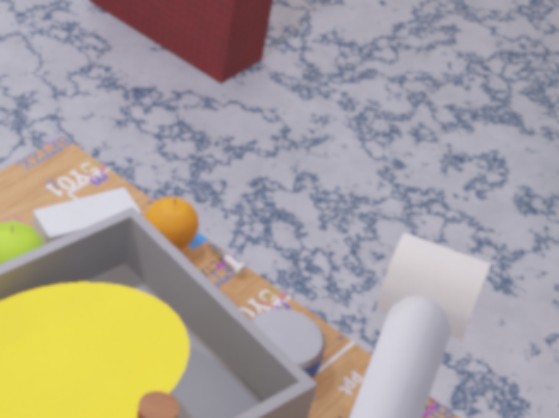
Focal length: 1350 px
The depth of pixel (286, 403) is 4.3 ft.
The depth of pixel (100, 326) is 4.4 ft.
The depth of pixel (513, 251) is 8.6 ft.
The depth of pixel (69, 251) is 4.7 ft.
